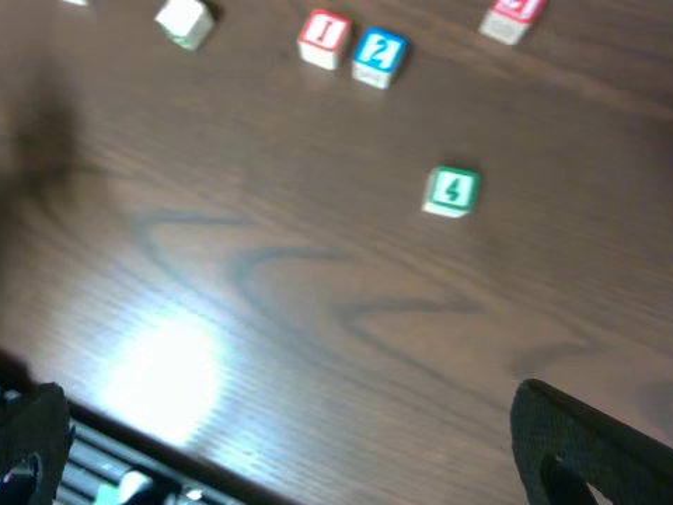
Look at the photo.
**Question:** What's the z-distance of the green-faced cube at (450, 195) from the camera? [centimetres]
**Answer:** 33.3 cm.

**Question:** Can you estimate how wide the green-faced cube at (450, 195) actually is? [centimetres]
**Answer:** Maybe 3.5 cm.

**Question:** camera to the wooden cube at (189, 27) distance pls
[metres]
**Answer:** Approximately 0.372 m.

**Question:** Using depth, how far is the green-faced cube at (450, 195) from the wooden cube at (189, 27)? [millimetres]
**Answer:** Best guess: 249 mm.

